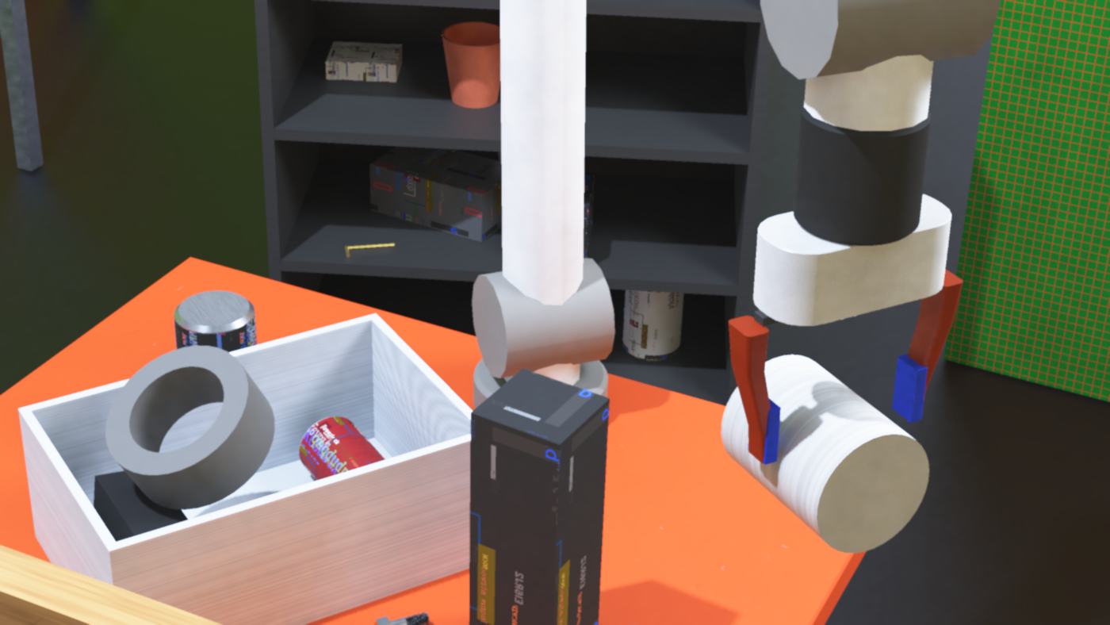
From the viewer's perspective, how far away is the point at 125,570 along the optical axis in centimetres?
133.2

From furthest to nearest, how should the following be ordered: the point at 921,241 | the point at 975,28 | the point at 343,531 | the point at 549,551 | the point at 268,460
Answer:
the point at 268,460 → the point at 343,531 → the point at 549,551 → the point at 921,241 → the point at 975,28

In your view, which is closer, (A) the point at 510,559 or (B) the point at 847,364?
(A) the point at 510,559

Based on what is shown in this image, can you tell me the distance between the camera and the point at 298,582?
4.657ft

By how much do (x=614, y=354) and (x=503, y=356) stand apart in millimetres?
986

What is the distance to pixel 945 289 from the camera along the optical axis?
1150mm

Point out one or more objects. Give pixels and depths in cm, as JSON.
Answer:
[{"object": "bolt", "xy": [405, 620], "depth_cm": 142.9}]

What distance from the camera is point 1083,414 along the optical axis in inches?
112.65

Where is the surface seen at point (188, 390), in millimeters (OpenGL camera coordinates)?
(-278, -59, -1467)

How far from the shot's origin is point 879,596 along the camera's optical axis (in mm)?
2480

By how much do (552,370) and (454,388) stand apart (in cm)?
11.9

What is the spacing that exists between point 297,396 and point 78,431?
0.185 meters

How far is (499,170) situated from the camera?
2502 millimetres

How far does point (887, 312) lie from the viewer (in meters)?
3.103

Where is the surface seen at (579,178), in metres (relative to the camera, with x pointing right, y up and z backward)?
(0.020, 0.110, -1.584)

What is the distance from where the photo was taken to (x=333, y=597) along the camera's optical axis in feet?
4.738

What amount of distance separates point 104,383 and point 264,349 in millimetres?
240

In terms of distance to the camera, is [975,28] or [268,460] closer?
[975,28]
